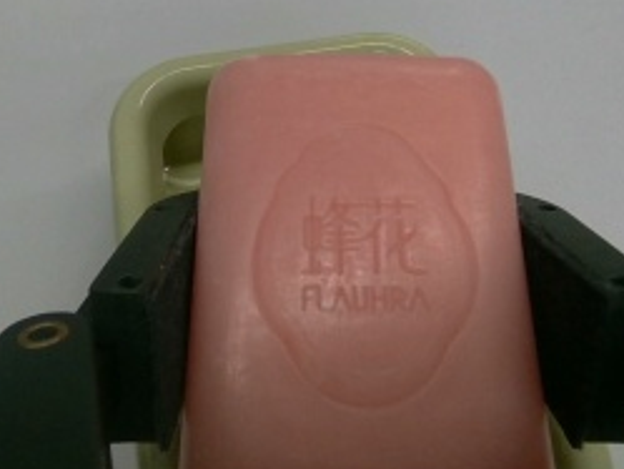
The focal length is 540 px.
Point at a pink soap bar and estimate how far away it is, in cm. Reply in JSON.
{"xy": [367, 389], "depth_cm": 6.6}
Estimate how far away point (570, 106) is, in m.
0.168
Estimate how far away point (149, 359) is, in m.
0.066
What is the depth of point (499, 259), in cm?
7.3
